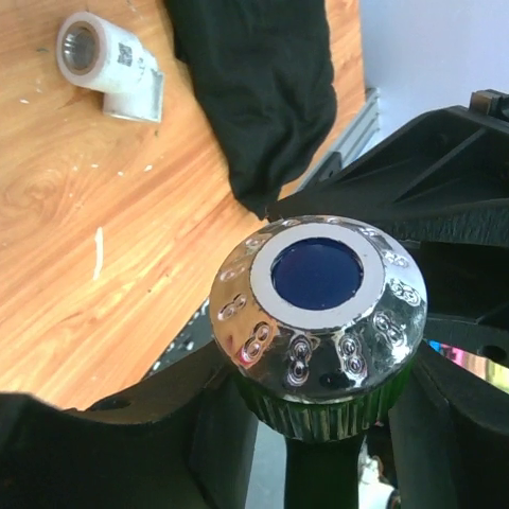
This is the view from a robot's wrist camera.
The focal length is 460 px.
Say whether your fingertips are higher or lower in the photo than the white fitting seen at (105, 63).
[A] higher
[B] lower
B
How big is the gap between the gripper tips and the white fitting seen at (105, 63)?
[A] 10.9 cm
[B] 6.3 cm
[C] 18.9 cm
C
